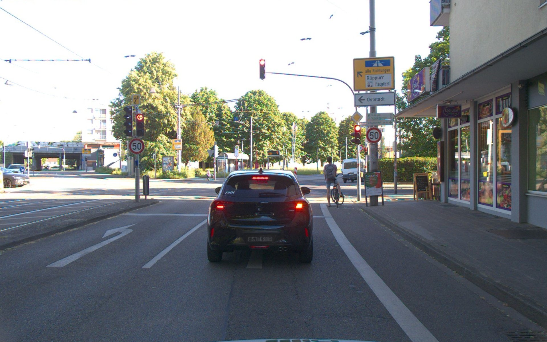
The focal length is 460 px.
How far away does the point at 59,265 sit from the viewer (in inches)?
274

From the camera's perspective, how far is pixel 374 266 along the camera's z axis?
7232 millimetres

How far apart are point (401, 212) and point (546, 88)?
5425 mm

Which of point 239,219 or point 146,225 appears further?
point 146,225

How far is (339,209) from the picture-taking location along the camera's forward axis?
16321 millimetres

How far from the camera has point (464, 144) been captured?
606 inches

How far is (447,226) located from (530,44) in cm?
445

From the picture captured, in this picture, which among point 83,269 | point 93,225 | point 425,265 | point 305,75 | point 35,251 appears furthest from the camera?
point 305,75

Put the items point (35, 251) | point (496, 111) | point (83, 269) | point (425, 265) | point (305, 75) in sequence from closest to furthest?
point (83, 269) → point (425, 265) → point (35, 251) → point (496, 111) → point (305, 75)

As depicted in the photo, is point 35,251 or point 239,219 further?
point 35,251

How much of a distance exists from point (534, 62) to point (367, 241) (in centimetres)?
459

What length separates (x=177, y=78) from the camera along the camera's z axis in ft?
203

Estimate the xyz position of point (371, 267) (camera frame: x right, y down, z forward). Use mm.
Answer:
(1438, 1458, 7098)

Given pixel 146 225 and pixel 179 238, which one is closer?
pixel 179 238

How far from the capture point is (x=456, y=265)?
708 centimetres

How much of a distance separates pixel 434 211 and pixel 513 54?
659cm

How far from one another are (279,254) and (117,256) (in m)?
2.75

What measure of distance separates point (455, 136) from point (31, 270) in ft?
47.9

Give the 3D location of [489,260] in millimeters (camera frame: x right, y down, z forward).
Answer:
(3183, 1318, 6909)

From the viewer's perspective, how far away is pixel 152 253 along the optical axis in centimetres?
806

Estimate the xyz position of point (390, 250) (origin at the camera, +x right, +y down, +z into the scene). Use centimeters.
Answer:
(208, 145, 855)

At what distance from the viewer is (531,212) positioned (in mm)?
10528

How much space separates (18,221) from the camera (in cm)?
1241
